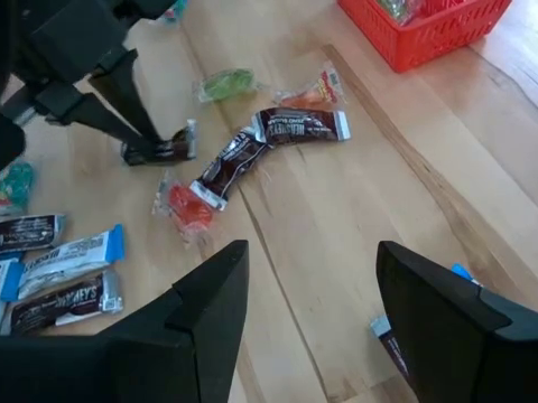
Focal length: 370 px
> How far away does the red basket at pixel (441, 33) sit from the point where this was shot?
In camera coordinates, the red basket at pixel (441, 33) has a depth of 27.2 centimeters.
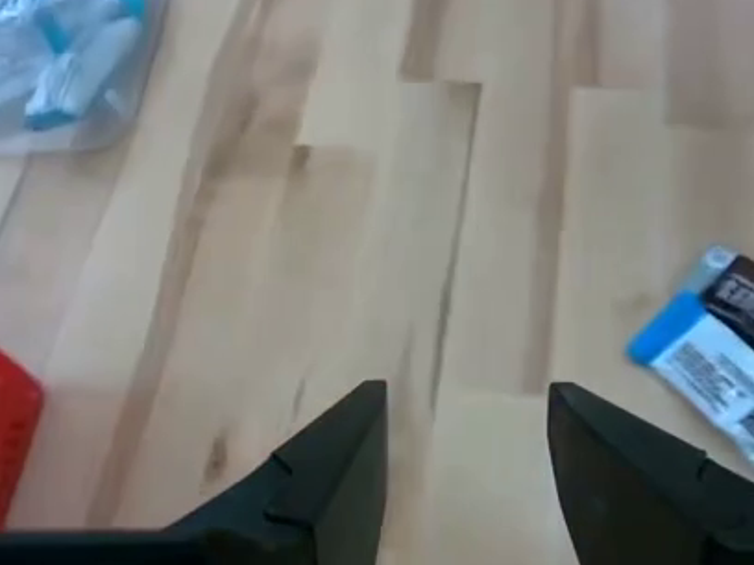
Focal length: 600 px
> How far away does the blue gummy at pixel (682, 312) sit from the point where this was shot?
In camera coordinates, the blue gummy at pixel (682, 312) has a depth of 23.0 centimeters.
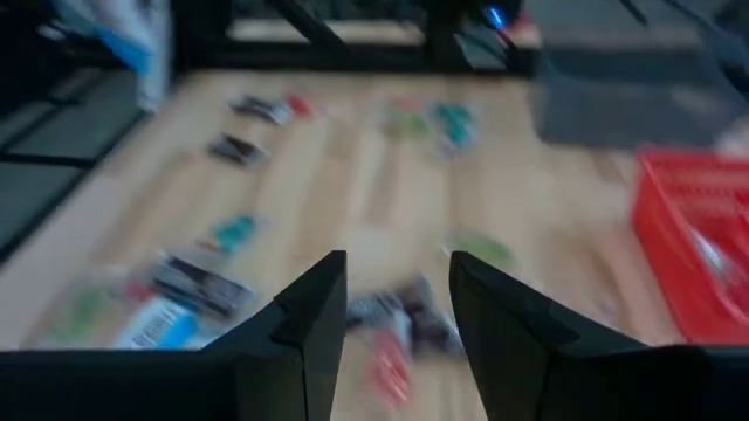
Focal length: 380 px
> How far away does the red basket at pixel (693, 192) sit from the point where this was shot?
In camera coordinates, the red basket at pixel (693, 192) has a depth of 31.3 centimeters.
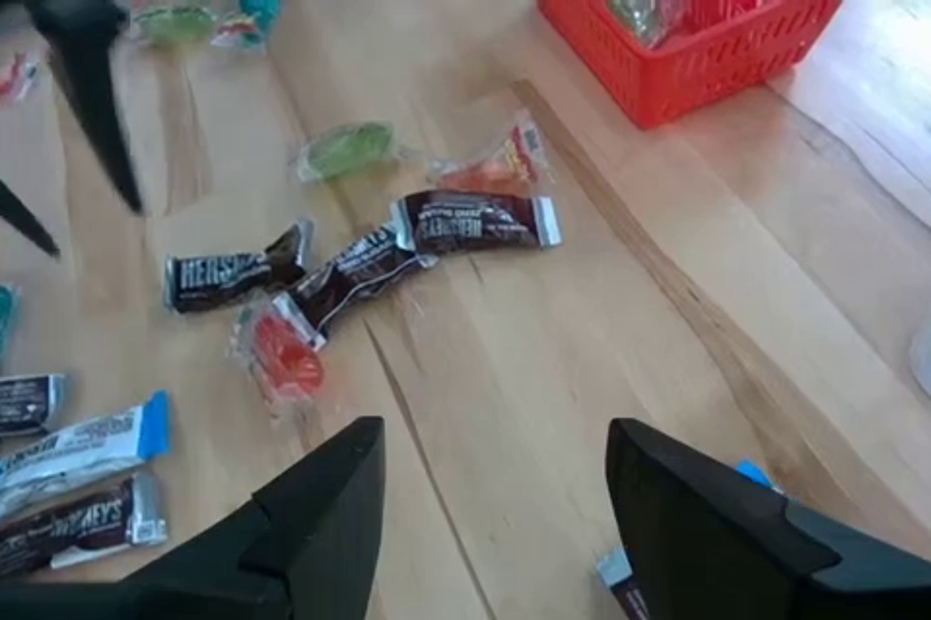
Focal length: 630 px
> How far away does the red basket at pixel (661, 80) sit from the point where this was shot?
In camera coordinates, the red basket at pixel (661, 80) has a depth of 27.1 centimeters.
